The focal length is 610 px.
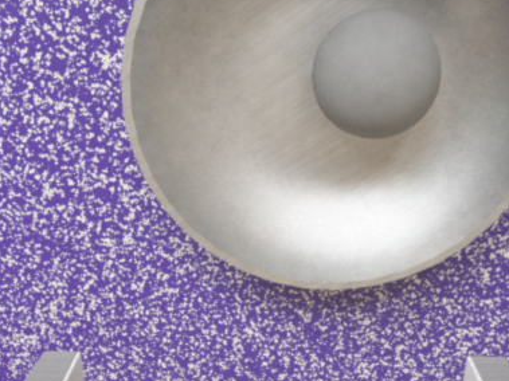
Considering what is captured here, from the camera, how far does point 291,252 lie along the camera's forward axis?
23.7 cm

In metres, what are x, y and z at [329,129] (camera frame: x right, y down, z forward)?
(0.029, -0.024, 0.236)

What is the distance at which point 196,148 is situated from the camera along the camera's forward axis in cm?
23.2

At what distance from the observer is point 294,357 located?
28.1cm

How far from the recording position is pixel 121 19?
0.750ft

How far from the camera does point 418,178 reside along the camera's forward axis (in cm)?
23.7

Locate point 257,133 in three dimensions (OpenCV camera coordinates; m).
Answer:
(0.001, -0.022, 0.238)

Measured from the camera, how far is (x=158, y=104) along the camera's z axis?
21.9 centimetres

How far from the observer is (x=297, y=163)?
24.2 centimetres

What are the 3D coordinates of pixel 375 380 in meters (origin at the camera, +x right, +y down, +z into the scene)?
(0.058, 0.090, 0.284)

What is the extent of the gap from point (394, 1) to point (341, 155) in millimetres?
59

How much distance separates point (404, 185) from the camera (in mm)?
239

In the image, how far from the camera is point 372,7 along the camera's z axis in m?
0.219
